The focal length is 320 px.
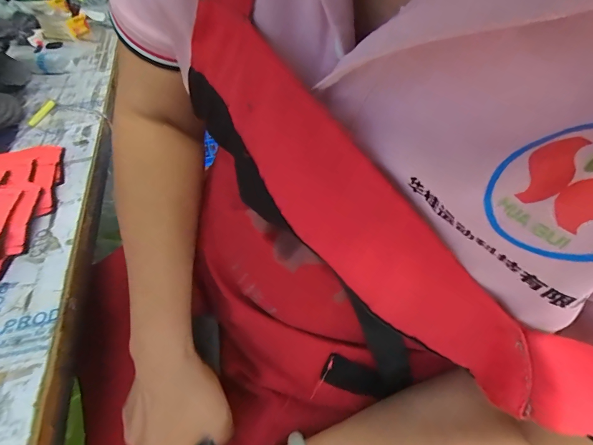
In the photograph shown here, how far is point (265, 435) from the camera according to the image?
28.3 centimetres

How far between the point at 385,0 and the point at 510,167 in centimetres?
9.2

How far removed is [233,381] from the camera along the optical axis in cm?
31.1

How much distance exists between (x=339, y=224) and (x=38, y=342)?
311 millimetres

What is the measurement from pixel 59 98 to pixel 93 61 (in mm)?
183

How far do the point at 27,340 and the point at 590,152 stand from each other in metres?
0.408

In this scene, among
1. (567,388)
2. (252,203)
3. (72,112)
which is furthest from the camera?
(72,112)

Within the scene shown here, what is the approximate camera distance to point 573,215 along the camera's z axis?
9.3 cm

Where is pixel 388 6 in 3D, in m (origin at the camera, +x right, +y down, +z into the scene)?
(0.041, -0.096, 0.146)

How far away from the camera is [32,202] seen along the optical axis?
0.380 m

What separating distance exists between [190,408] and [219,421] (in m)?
0.029

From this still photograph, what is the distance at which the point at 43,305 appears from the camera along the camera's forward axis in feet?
1.045

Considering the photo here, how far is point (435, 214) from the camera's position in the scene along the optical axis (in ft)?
0.434

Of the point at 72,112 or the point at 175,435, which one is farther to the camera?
the point at 72,112

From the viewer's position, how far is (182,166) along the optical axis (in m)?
0.303

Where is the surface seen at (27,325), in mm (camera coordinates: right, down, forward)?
(-255, 97, 303)

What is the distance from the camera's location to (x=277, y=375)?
283mm

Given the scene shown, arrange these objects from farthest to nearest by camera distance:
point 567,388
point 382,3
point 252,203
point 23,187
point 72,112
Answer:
point 72,112
point 23,187
point 252,203
point 382,3
point 567,388

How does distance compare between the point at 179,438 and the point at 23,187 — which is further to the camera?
the point at 23,187

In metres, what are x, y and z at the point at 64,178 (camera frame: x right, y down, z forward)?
(-0.320, -0.060, 0.446)

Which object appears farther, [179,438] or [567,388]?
[179,438]

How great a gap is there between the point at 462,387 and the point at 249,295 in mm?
175

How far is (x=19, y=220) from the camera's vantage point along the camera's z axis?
35.9 centimetres
